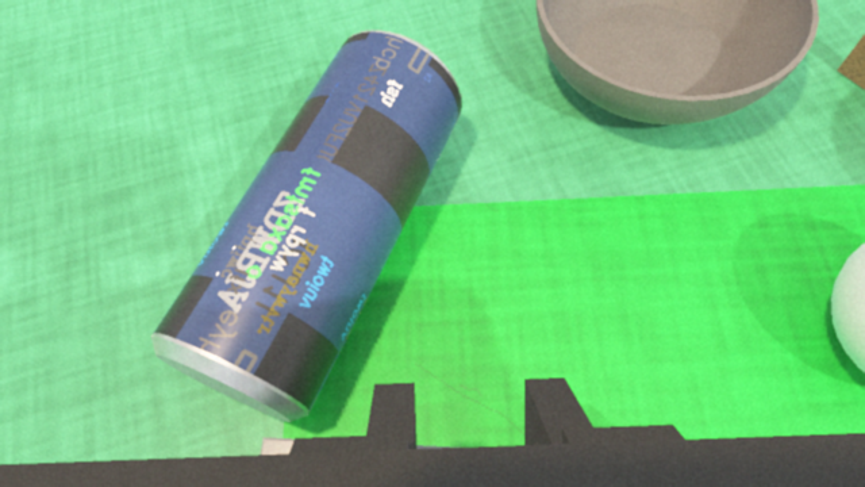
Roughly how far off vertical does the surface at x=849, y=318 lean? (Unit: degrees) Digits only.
1
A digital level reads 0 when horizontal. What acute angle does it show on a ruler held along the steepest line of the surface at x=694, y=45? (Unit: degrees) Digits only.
0
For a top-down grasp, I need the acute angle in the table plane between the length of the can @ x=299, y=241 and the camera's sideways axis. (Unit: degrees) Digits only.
67
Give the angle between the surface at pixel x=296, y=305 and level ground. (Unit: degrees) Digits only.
37
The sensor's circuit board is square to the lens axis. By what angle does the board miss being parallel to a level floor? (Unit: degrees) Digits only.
27
